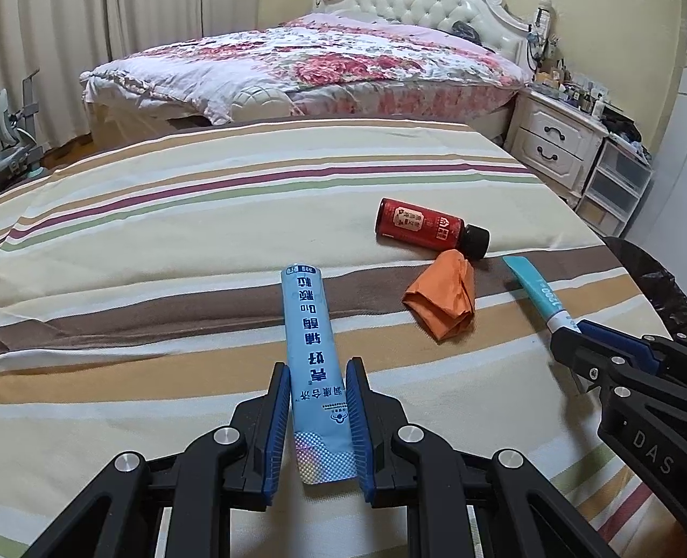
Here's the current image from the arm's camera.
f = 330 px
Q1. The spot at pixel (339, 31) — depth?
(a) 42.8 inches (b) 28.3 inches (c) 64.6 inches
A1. c

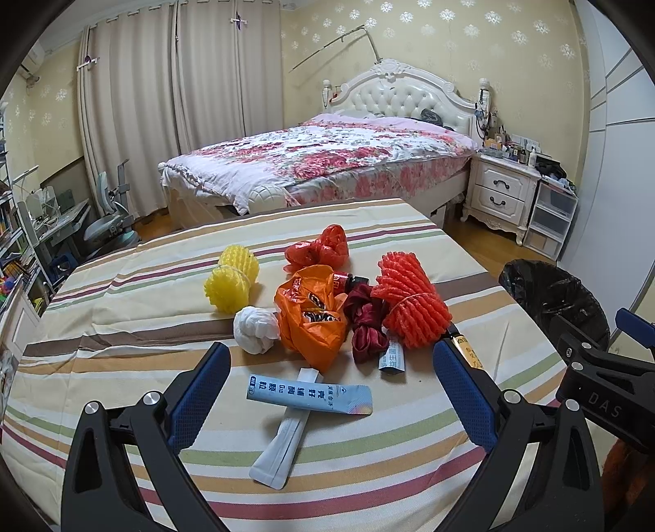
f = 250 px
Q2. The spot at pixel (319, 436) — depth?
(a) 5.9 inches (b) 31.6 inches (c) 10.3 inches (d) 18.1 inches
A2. a

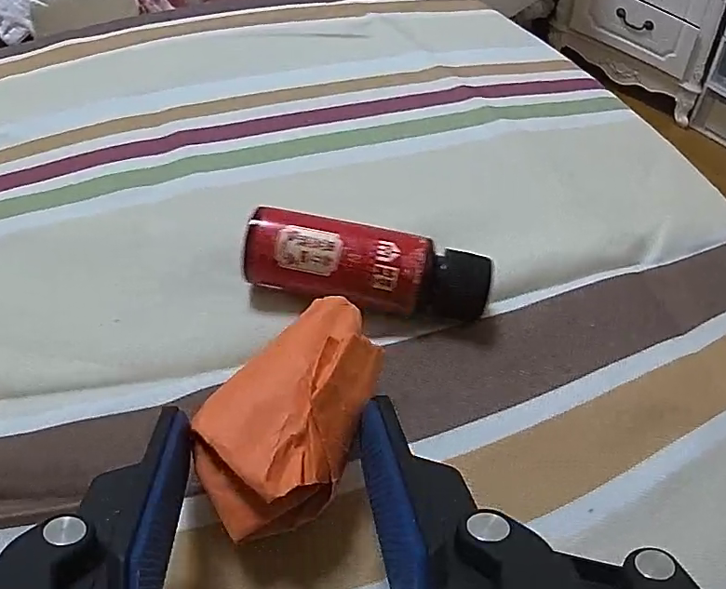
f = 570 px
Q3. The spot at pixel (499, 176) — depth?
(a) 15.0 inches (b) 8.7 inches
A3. b

